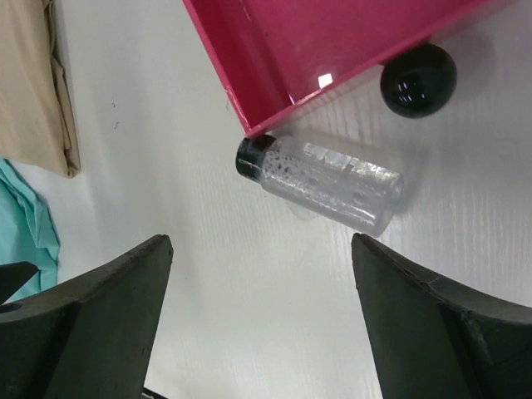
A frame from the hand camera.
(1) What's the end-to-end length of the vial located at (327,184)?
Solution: 9.1cm
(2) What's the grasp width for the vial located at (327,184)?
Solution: 3.4cm
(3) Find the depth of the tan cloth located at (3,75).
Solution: 37.0cm
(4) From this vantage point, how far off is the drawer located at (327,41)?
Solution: 19.2cm
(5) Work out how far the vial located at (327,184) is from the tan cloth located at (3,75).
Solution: 37.5cm
